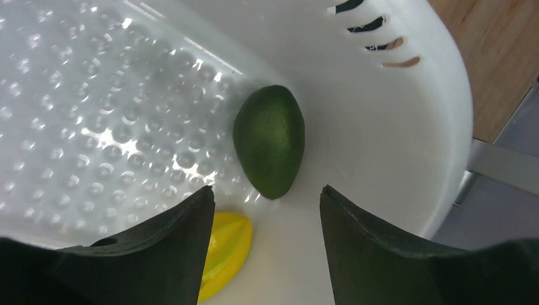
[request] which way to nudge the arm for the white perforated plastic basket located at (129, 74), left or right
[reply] Left.
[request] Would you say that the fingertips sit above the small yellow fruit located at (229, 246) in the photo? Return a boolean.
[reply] True.
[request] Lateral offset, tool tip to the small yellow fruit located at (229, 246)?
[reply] Left 3.4cm.
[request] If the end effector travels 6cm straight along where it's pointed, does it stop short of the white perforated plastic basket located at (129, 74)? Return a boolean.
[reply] True
